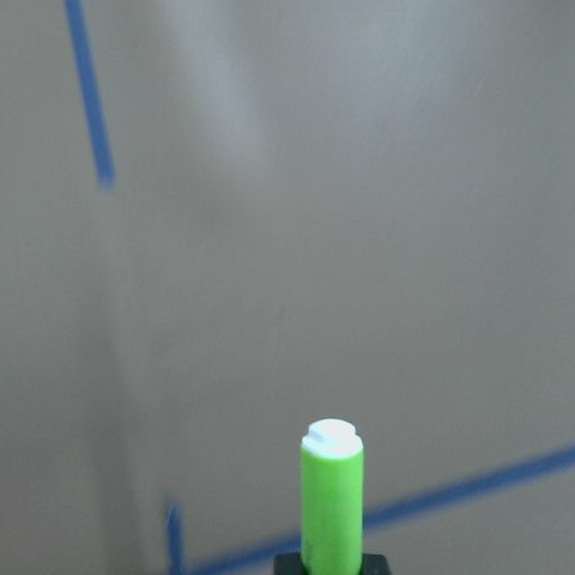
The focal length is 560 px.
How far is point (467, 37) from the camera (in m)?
0.352
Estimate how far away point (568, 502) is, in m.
0.290
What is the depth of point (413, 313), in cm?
31.0
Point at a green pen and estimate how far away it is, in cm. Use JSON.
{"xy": [331, 448], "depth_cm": 13.7}
